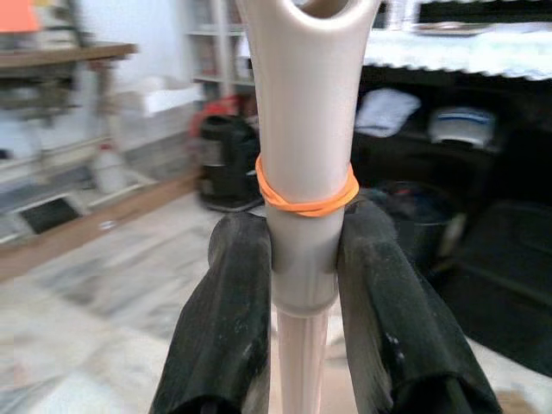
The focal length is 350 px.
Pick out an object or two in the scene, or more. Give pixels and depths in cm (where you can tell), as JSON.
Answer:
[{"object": "beige broom handle", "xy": [304, 155], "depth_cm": 7.3}, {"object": "orange rubber band", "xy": [308, 208]}]

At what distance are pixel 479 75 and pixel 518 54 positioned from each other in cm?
10.0

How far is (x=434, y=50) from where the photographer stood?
42.36 inches

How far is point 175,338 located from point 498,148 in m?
1.166

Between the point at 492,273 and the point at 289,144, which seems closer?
the point at 289,144

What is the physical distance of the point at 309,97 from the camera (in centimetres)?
6.6

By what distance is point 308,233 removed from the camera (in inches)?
3.31

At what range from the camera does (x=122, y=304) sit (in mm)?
1112

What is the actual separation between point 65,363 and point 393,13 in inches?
57.84

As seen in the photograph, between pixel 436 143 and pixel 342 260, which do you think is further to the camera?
pixel 436 143

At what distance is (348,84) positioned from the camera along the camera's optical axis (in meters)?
0.068

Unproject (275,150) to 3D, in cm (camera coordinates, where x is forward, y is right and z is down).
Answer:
(7.5, -0.1, -1.2)

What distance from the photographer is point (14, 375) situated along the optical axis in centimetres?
92.7

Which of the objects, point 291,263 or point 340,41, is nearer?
point 340,41

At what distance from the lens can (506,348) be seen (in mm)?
911

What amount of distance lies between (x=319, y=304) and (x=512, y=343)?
103.2cm

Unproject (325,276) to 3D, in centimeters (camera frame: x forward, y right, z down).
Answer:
(9.7, 1.2, 2.0)

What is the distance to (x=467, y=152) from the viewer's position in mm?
1042
